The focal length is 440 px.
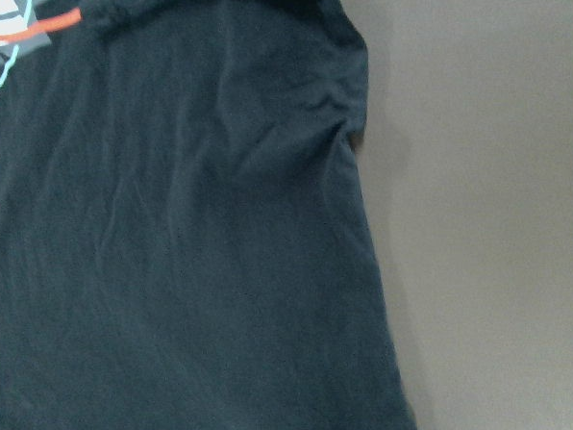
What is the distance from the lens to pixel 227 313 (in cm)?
27.0

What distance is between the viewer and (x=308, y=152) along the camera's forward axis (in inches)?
9.32

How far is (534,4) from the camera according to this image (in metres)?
0.199

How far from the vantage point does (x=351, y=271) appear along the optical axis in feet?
0.788

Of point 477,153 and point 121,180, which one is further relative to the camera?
point 121,180

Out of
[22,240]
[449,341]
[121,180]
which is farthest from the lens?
[22,240]

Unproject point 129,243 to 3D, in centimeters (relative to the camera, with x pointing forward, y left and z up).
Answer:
(28.4, 10.1, -1.9)

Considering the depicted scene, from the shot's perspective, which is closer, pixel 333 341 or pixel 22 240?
pixel 333 341

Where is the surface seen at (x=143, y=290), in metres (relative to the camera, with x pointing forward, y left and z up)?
(0.281, 0.091, -0.048)

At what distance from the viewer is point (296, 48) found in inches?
9.05

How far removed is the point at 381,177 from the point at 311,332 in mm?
97

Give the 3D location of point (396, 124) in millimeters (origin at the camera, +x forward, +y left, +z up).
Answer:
(224, -55, 45)

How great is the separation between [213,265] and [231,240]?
0.020m

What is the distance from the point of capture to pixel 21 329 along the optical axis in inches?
12.74

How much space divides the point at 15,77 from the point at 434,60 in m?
0.267

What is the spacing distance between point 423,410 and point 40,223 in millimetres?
273

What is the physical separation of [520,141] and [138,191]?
21.3cm

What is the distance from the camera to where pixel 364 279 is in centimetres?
23.8

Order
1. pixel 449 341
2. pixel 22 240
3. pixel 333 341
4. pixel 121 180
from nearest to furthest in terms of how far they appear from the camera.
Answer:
1. pixel 449 341
2. pixel 333 341
3. pixel 121 180
4. pixel 22 240

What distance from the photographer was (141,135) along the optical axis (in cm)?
27.1

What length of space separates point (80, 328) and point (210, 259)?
11.6 centimetres

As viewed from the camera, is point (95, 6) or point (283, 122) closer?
point (283, 122)

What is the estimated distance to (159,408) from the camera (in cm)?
29.3
